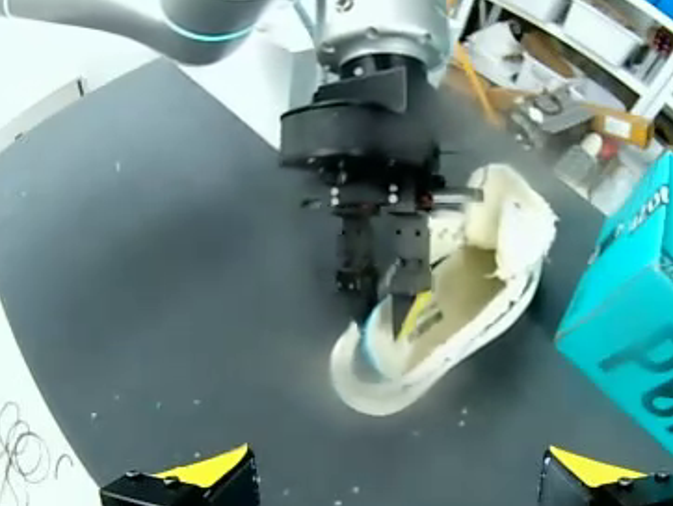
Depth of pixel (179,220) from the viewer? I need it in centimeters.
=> About 39.7 centimeters.
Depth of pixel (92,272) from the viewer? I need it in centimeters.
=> About 35.1 centimeters.
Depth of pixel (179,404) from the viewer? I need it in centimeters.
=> About 28.7 centimeters.
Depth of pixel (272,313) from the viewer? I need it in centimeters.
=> About 34.5 centimeters.
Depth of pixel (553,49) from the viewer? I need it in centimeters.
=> About 195.3 centimeters.
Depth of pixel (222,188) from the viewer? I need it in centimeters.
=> About 42.9 centimeters.
